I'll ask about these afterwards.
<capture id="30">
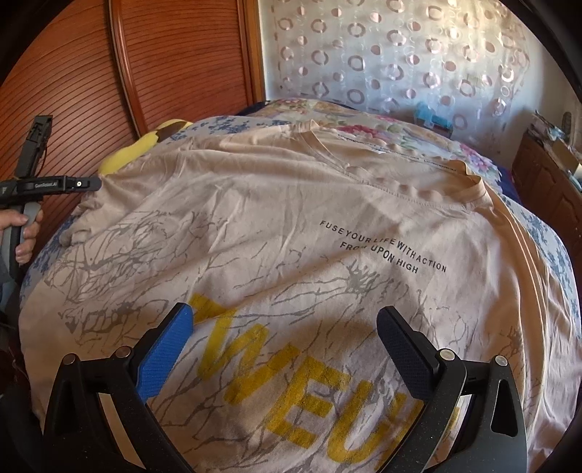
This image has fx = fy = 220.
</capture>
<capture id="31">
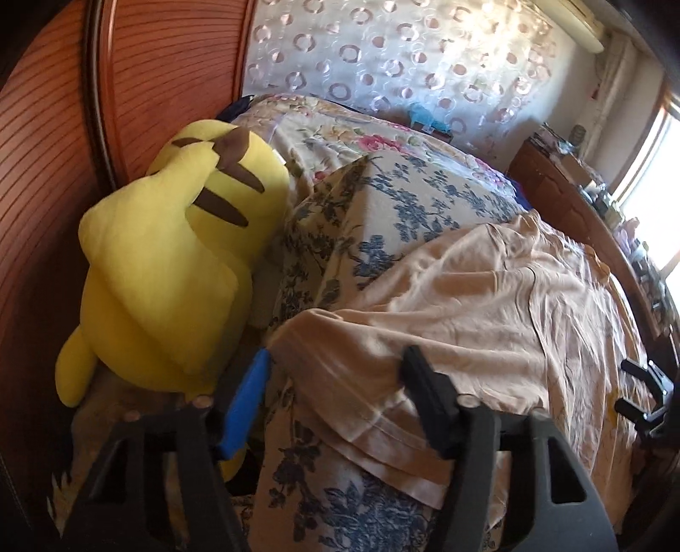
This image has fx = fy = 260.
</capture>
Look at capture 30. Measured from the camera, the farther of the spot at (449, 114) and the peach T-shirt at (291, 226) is the spot at (449, 114).
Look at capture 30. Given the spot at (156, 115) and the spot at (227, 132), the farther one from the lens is the spot at (156, 115).
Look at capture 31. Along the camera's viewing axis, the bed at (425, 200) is 22.1 cm out.
